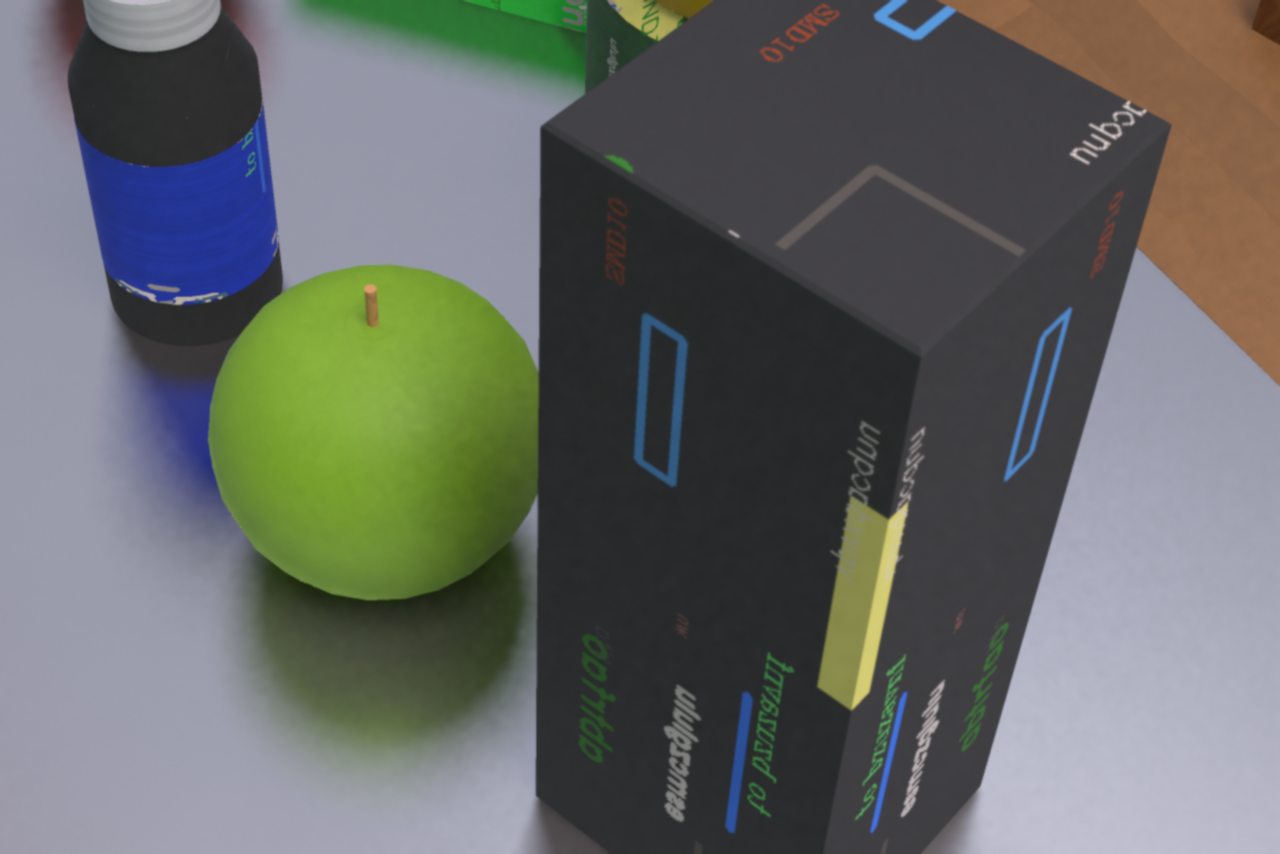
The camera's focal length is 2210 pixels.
Prompt: Now find how far the spot at pixel (518, 651) is from the box at (811, 414).
Response: 18.5 centimeters.

Prompt: distance from camera to the spot at pixel (161, 538)?
Response: 51.2 centimeters.

Prompt: How much distance separates the camera from the box at (811, 414)?
Response: 32.6 centimeters.

Prompt: How much farther from the camera is the spot at pixel (217, 529) than the spot at pixel (927, 755)?
Response: 9.1 centimeters.

